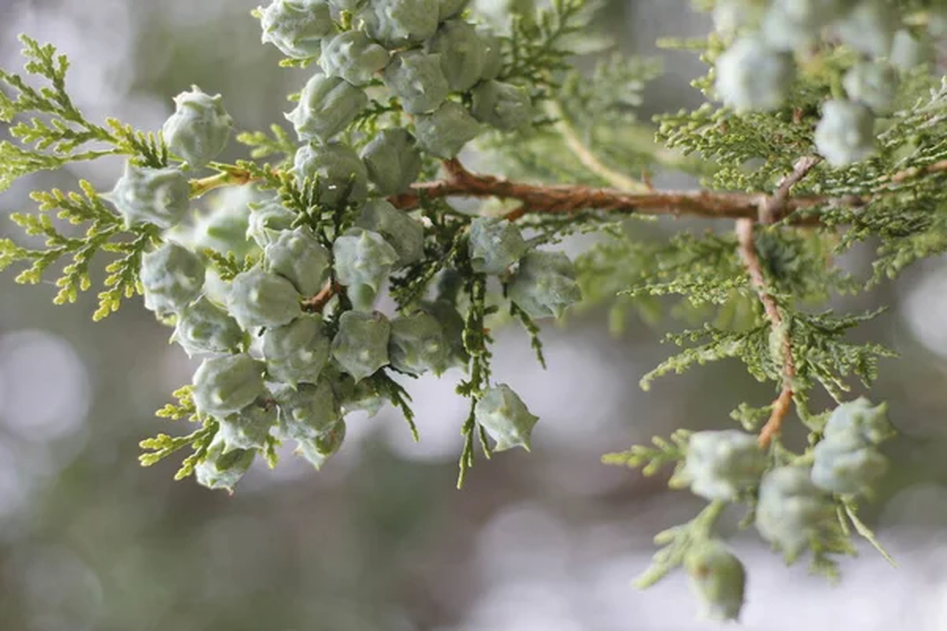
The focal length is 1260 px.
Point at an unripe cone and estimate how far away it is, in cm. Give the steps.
Location: (791, 510)
Opposite edges: (788, 467), (794, 559)
Apparent span = sqrt((794 - 788)^2 + (559 - 467)^2) = 92 px
True span: about 1.7 cm
Distance from the camera = focal length * true span / apparent span = 1260 * 1.7 / 92 = 23.3 cm
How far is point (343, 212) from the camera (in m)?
0.29
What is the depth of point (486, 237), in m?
0.29
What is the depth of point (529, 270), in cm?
29.7
